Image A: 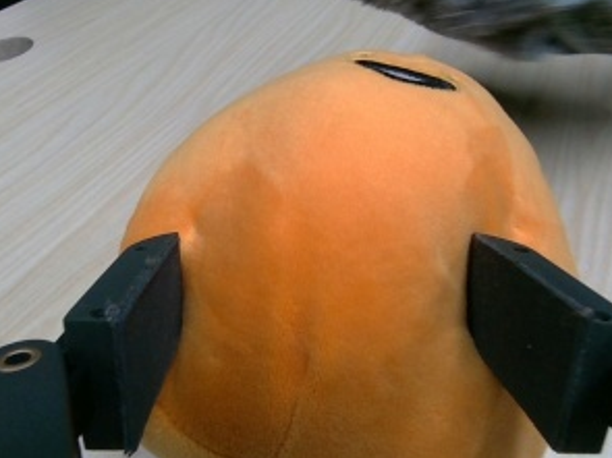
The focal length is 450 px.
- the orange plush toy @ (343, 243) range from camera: 8.7 cm.
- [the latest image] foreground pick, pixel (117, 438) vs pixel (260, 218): Pixel (117, 438).
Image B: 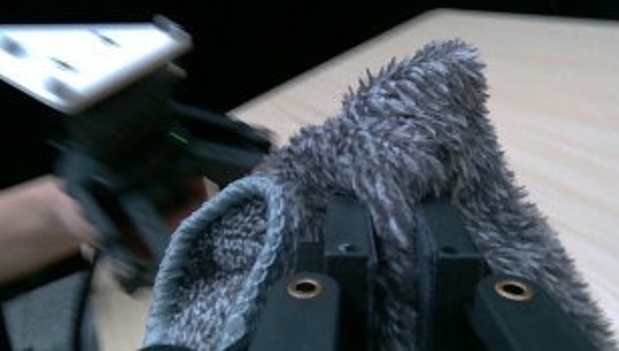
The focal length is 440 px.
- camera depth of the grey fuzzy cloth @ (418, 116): 9.5 cm.
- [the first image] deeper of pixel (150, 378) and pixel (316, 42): Pixel (316, 42).
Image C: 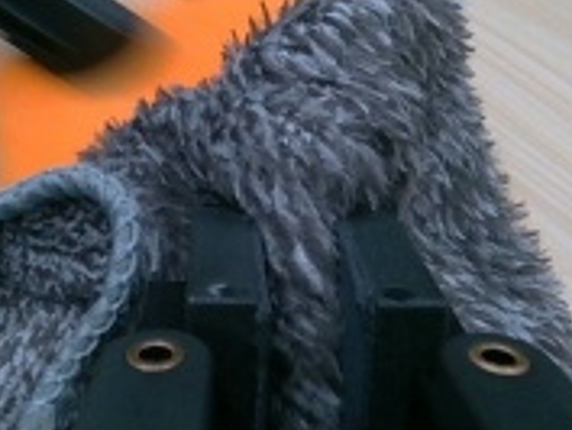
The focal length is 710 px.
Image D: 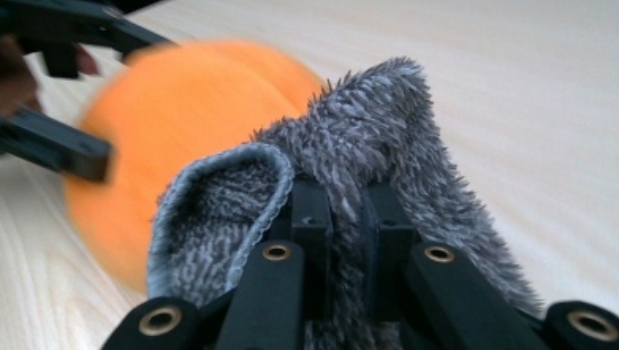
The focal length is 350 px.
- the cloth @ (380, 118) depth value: 9.7 cm.
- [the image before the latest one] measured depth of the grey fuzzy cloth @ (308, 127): 9.0 cm.
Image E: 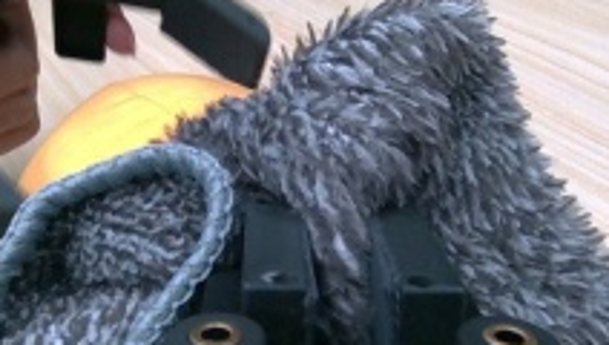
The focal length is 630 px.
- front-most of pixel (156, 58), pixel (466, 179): Pixel (466, 179).
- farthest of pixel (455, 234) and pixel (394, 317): Pixel (455, 234).
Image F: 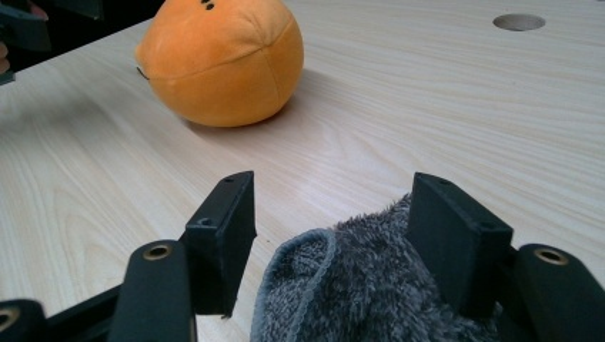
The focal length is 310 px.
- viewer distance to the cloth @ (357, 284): 13.6 cm.
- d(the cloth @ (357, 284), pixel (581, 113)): 21.8 cm.
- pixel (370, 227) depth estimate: 15.0 cm.
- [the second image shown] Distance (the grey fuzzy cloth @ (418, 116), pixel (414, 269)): 3.3 cm.
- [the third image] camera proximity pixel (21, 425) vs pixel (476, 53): Pixel (21, 425).
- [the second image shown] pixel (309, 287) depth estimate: 7.1 cm.
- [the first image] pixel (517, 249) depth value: 8.9 cm.
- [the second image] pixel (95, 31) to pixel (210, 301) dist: 15.7 cm.
